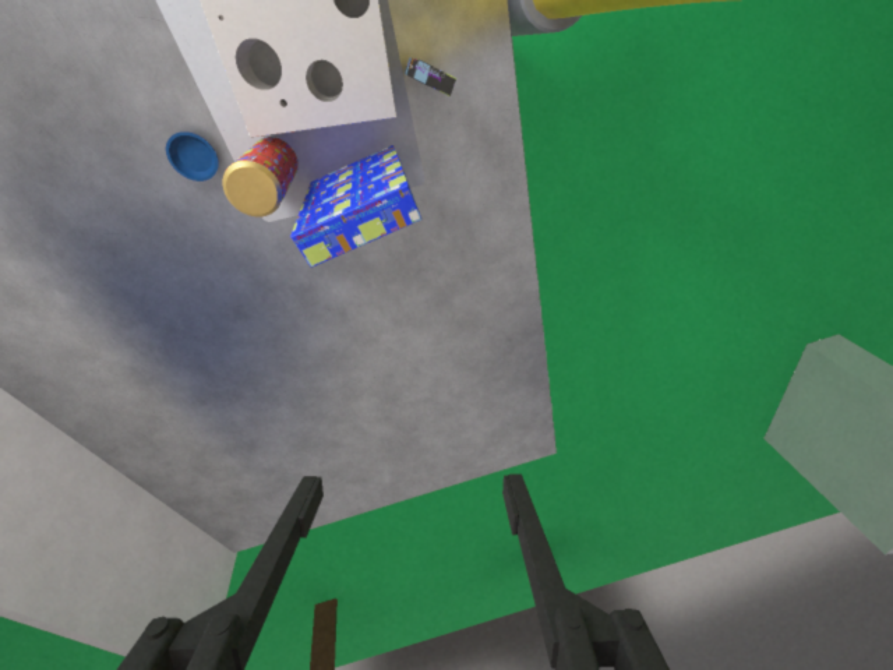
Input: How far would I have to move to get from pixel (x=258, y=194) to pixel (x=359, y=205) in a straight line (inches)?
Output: 4.3 inches
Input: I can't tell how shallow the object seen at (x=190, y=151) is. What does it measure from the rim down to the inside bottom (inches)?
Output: 0.4 inches
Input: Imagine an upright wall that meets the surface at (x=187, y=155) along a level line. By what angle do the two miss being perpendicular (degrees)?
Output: 1 deg
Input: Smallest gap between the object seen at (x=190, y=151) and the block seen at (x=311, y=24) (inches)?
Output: 2.3 inches
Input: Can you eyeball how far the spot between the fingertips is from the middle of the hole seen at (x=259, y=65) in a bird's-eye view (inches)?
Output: 6.4 inches
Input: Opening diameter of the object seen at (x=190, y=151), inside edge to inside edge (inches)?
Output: 1.8 inches
